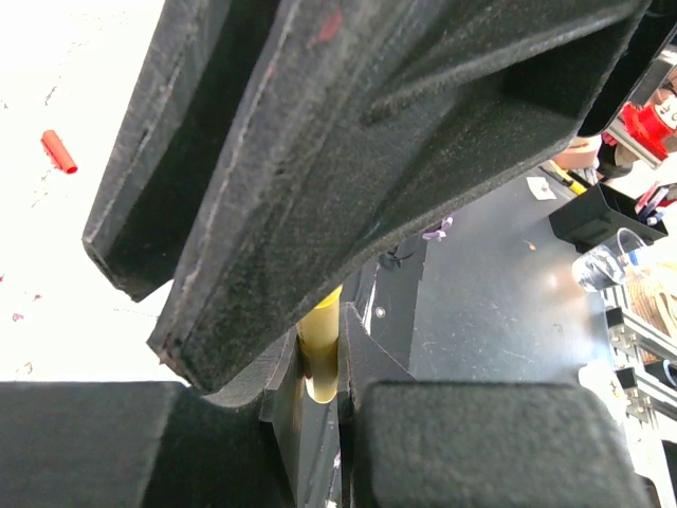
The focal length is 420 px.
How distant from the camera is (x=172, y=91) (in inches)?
1.82

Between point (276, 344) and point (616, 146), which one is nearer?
point (276, 344)

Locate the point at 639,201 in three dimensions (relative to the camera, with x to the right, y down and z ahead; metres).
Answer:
(0.543, -0.105, 0.748)

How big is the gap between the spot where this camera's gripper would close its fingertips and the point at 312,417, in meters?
0.255

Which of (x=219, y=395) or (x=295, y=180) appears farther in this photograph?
(x=219, y=395)

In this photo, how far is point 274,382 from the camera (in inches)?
3.17

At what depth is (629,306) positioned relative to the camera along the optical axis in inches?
30.01

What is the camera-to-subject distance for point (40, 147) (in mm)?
359

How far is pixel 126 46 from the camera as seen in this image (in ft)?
1.497

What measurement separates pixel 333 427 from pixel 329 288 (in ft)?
1.141

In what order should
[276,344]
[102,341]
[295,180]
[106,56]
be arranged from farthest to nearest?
[106,56] > [102,341] > [276,344] > [295,180]

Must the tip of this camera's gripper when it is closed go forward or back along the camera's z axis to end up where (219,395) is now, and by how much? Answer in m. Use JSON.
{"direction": "back", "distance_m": 0.081}

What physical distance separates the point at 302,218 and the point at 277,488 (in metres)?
0.061

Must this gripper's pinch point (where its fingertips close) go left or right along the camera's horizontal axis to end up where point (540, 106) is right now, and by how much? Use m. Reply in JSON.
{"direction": "right", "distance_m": 0.045}

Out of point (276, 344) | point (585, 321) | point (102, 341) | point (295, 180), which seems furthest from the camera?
point (585, 321)

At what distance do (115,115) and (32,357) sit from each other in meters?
0.245

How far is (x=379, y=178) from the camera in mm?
57

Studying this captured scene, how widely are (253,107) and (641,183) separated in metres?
2.051

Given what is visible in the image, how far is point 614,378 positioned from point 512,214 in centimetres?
29.1

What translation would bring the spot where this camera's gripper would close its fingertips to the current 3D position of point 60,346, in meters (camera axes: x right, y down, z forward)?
(-0.200, 0.045, 0.152)

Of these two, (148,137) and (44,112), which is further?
(44,112)

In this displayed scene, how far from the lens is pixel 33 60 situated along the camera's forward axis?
0.393 metres

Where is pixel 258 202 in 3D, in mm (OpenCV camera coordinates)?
(-8, -6, 41)

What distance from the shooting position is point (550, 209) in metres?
0.781

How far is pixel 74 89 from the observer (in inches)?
15.77

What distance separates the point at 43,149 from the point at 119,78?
0.122 metres

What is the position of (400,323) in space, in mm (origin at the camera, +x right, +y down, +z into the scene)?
(66, 73, 472)
